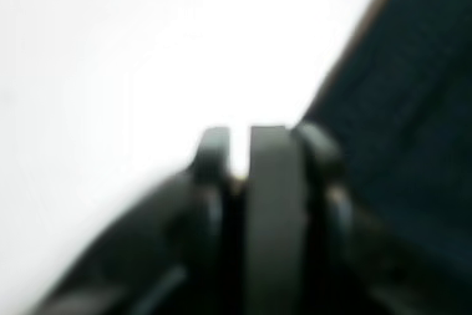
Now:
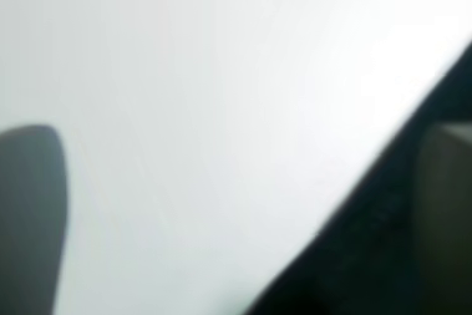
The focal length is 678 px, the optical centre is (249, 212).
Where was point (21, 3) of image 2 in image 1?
out of view
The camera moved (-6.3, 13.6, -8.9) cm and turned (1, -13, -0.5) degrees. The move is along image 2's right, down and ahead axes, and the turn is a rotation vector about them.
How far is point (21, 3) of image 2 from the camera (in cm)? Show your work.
In image 1: out of view, so can't triangulate
Depth by eye ≈ 17.2 cm
